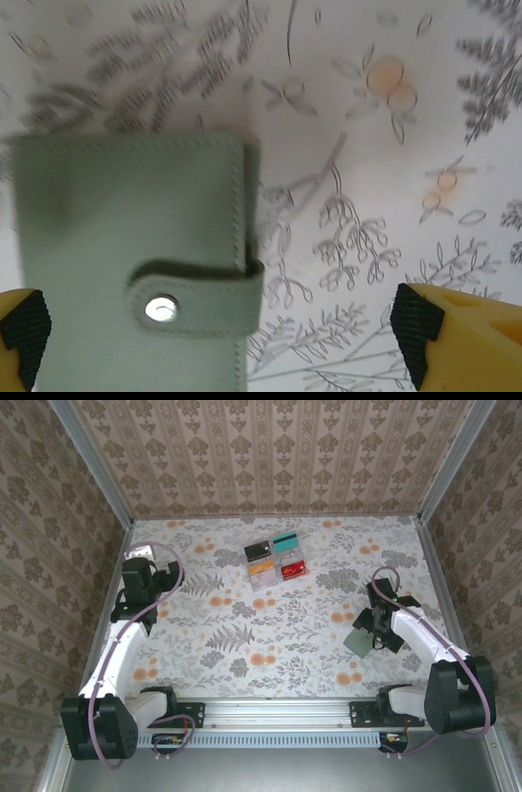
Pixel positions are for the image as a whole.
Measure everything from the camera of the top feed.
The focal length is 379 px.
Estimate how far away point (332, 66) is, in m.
0.123
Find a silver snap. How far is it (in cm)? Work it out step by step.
Position in the image: (161, 309)
Edge pixels: (145, 309), (176, 309)
Size in pixels = 176 - 145 = 31 px
Actual size ~ 1.0 cm
Depth = focal length * actual size / size in pixels = 379 * 1.0 / 31 = 12.2 cm
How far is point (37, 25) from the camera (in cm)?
12.0
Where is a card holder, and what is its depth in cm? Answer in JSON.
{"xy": [131, 237], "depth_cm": 12.2}
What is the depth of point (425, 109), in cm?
12.5
